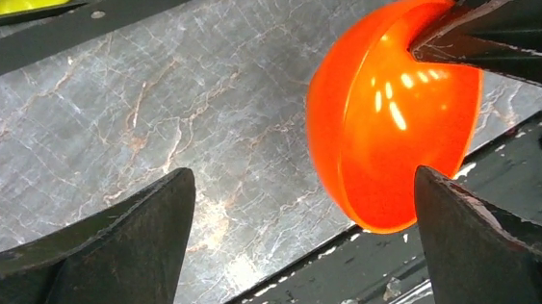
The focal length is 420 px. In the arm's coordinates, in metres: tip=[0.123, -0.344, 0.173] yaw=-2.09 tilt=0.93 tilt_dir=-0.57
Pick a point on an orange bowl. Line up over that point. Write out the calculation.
Orange bowl: pixel (393, 106)
Going straight down, the gripper lands at: (290, 161)
Gap right in the image: about 0.057 m
Gap up in the image: about 0.034 m
Image right, in the arm's axes = (cos(yaw), sin(yaw)) = (cos(-2.09), sin(-2.09)) = (-0.496, -0.868)
Image up, in the arm's axes = (-sin(yaw), cos(yaw)) = (0.868, -0.496)
Move = gap right * image right + gap up * image up = 0.057 * (-0.496, -0.868) + 0.034 * (0.868, -0.496) = (0.001, -0.066) m
New position = tip + move = (0.123, -0.344) + (0.001, -0.066) = (0.124, -0.410) m
Length of the move = sqrt(0.001^2 + (-0.066)^2) = 0.066 m
Lined up already (within 0.02 m)? 0.066 >= 0.02, so no
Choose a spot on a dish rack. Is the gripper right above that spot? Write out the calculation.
Dish rack: pixel (38, 33)
Going straight down, the gripper lands at: (290, 161)
Gap right in the image: about -0.147 m
Gap up in the image: about 0.077 m
Image right, in the arm's axes = (cos(yaw), sin(yaw)) = (cos(-2.09), sin(-2.09)) = (-0.496, -0.868)
Image up, in the arm's axes = (-sin(yaw), cos(yaw)) = (0.868, -0.496)
Move = gap right * image right + gap up * image up = -0.147 * (-0.496, -0.868) + 0.077 * (0.868, -0.496) = (0.140, 0.089) m
New position = tip + move = (0.123, -0.344) + (0.140, 0.089) = (0.263, -0.255) m
Length of the move = sqrt(0.140^2 + 0.089^2) = 0.166 m
Lined up (within 0.02 m)? 0.166 >= 0.02, so no
